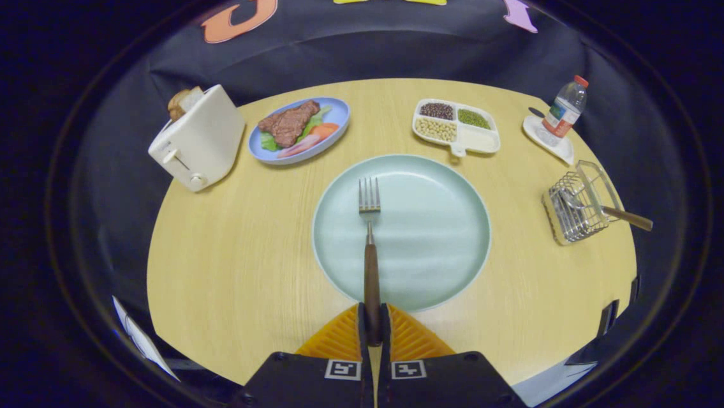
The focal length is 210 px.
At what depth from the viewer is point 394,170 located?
0.277 m

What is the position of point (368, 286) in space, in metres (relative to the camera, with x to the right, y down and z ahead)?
(0.004, 0.075, 0.152)

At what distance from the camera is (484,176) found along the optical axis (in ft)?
0.892

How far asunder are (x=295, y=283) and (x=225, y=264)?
0.425ft

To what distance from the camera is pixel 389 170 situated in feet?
0.908

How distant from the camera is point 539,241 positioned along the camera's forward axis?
20.2 centimetres

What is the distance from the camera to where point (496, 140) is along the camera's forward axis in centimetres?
29.6

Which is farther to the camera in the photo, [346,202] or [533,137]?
[533,137]

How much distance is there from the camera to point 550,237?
20.1cm

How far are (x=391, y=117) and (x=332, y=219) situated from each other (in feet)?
0.883

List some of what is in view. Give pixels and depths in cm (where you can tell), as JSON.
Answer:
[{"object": "wire cutlery holder", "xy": [578, 207]}, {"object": "pale green plate", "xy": [413, 232], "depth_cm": 23.5}, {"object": "spoon", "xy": [605, 209]}, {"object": "fork", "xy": [370, 251], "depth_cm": 19.3}]

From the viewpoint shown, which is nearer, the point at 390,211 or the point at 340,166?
the point at 390,211

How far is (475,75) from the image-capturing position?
0.518 m

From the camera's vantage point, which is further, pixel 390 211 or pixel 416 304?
pixel 390 211

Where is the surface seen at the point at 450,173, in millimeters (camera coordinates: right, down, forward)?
(114, -48, 249)

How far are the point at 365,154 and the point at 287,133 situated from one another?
0.500 ft

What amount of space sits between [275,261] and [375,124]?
315 millimetres

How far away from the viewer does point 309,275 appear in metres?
0.226
